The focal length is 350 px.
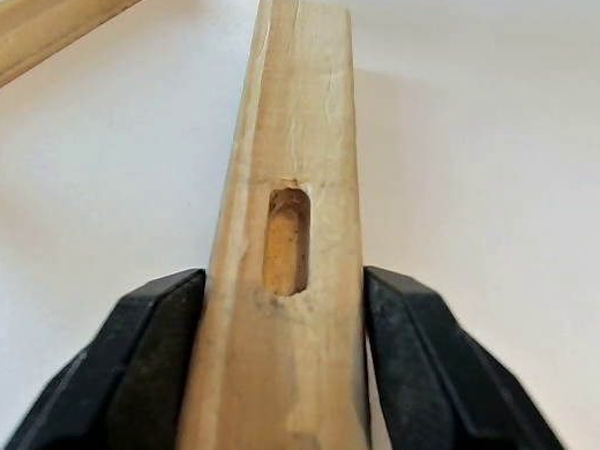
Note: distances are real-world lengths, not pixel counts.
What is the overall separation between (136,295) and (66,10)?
180mm

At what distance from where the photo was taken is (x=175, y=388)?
7.0cm

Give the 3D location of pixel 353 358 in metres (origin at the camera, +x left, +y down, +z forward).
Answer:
(-0.012, 0.031, 0.078)

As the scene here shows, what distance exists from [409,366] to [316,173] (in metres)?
0.06

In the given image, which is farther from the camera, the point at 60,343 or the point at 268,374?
the point at 60,343

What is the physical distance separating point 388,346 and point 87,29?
22.0cm

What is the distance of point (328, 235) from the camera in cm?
9.6

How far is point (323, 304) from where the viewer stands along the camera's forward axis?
85 millimetres

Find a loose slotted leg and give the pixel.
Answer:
(290, 133)

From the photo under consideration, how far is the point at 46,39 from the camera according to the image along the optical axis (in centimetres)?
17.7

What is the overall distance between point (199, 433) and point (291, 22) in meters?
0.15

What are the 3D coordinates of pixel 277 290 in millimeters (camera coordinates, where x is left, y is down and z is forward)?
(6, 17, 89)

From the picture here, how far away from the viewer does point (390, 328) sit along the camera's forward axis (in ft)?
0.24

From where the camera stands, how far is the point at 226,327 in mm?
79

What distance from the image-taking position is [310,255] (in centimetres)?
9.3

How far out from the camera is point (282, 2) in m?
0.16

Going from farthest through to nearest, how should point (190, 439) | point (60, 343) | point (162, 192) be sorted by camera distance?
point (162, 192)
point (60, 343)
point (190, 439)

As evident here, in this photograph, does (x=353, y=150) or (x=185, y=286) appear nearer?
(x=185, y=286)
